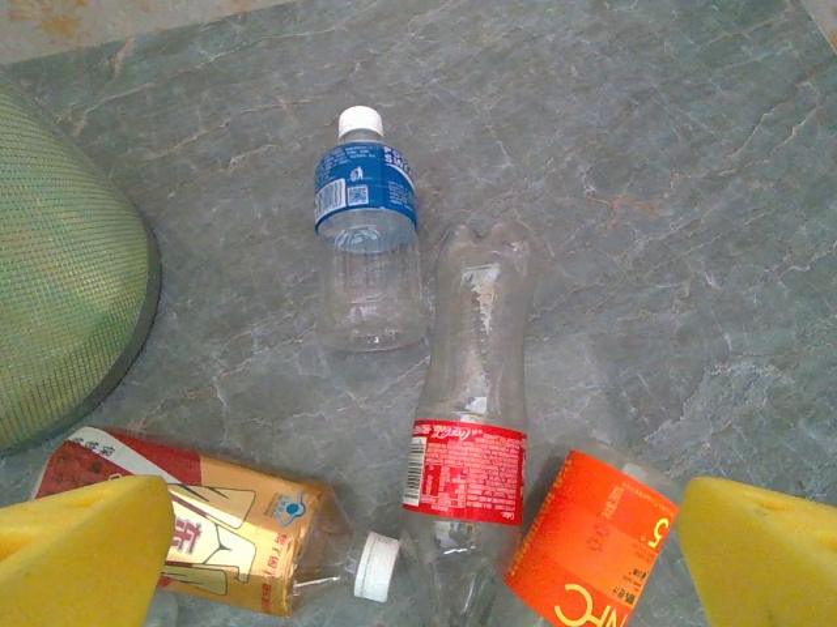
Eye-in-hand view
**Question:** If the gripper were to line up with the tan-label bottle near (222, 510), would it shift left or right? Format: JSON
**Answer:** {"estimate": "left"}

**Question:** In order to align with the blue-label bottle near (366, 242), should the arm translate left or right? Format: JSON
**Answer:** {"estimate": "left"}

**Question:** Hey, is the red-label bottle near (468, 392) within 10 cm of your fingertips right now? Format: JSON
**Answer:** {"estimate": false}

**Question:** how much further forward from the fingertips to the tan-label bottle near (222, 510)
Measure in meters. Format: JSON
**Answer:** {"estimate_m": 0.109}

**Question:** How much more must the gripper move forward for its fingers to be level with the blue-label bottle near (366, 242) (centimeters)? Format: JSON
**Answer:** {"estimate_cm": 21.0}

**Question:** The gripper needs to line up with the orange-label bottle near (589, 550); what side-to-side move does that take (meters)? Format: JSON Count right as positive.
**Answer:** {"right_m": 0.076}

